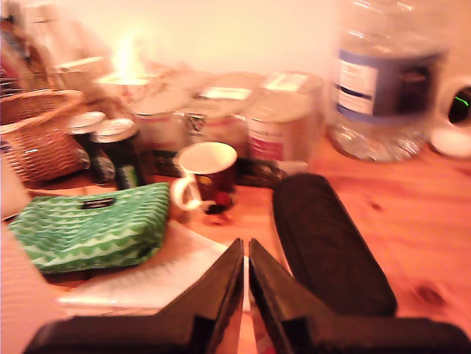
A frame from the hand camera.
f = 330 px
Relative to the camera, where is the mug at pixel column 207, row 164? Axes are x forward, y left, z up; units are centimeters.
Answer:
[49.5, 5.0, 2.2]
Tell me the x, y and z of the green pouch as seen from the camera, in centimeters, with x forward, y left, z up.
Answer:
[40.4, 15.2, -6.1]
